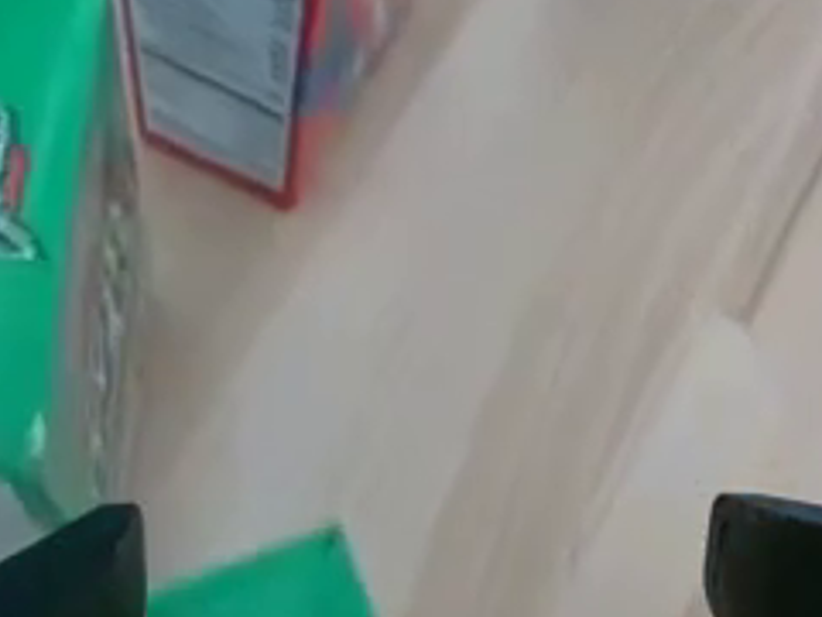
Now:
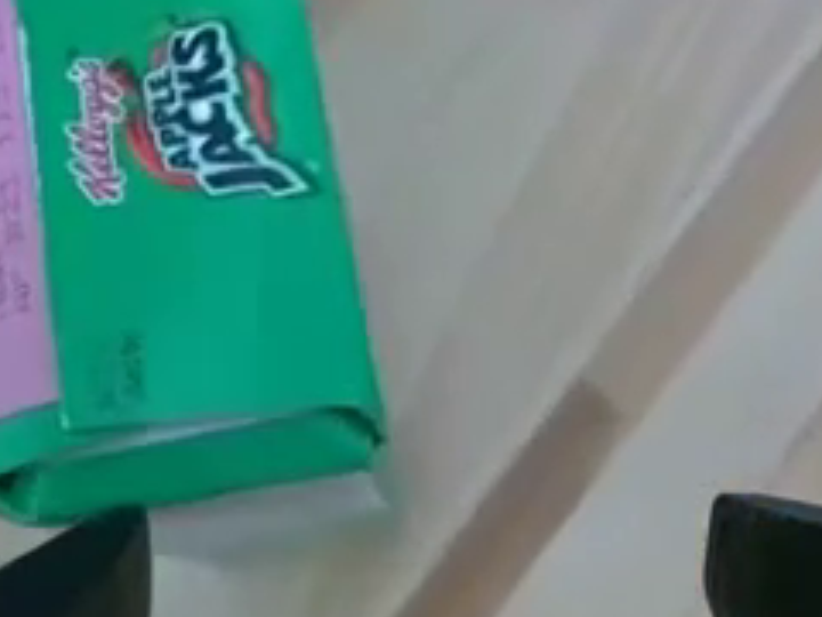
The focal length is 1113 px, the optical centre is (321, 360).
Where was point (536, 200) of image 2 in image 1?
[472, 486]
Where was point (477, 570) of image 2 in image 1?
out of view
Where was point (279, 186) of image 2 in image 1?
moved
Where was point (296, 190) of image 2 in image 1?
moved
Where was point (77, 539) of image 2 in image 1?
on the gripper
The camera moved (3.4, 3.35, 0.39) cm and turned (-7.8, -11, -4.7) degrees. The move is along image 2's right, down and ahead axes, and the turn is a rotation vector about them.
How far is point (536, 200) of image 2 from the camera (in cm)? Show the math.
Match in image 1: (472, 486)
Lens distortion: small
With the camera's turn undone = (472, 486) rotated by (7.8, 11, 4.7) degrees = (691, 357)
Parallax in y = 357 - 200 = 157 px
Pixels from centre = 357 - 360 = -3 px
Depth = (focal length · move down - pixels from centre · move ahead) / parallax = (1113 · 3.35 - (-3) · 0.39) / 157 = (3728.55 - (-1.17)) / 157 = 3729.72 / 157 = 23.8 cm
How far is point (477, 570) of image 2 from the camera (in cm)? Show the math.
Match in image 1: out of view, so can't triangulate
Depth by eye ≈ 36.6 cm
